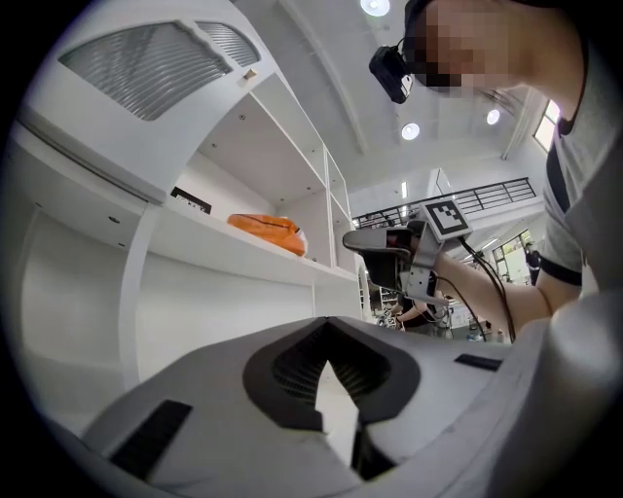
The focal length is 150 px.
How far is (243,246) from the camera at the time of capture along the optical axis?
226 millimetres

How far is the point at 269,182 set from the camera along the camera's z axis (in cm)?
50.2

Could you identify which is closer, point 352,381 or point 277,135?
point 352,381

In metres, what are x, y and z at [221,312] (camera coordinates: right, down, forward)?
(-0.251, 0.170, 0.332)

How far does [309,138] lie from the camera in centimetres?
61.7

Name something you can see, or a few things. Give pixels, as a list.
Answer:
- pack (266, 230)

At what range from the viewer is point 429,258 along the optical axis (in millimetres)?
166

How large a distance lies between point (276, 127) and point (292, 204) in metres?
0.285

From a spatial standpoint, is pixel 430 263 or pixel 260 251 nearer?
pixel 430 263

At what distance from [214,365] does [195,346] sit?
360 millimetres

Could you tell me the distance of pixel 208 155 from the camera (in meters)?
0.344

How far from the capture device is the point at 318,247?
0.455 meters

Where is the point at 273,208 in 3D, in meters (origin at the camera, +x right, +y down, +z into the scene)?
(-0.183, -0.173, 0.599)

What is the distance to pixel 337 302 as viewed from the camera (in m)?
0.683

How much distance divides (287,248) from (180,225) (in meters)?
0.186

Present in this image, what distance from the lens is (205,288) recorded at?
0.310 meters

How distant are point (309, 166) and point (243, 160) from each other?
21.1cm

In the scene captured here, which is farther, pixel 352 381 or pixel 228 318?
pixel 228 318
